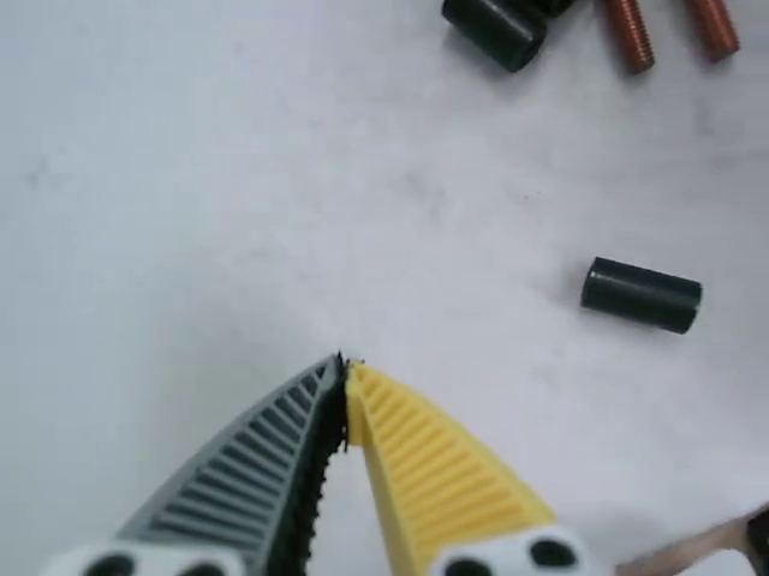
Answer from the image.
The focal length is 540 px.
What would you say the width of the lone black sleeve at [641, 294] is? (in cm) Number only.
1.7
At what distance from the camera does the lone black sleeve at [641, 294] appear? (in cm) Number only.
17.3
